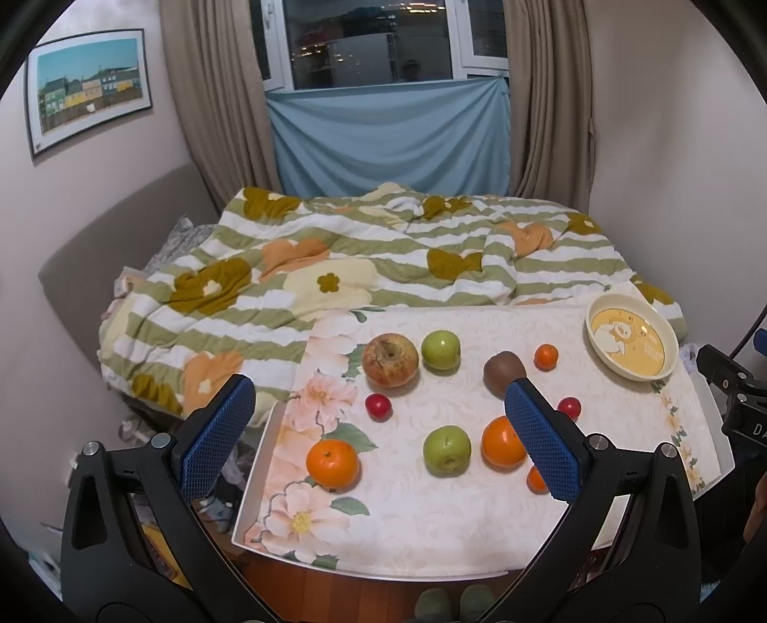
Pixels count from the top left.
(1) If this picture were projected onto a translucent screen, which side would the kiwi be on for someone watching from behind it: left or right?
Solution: Left.
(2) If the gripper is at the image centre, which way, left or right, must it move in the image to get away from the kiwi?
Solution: Left.
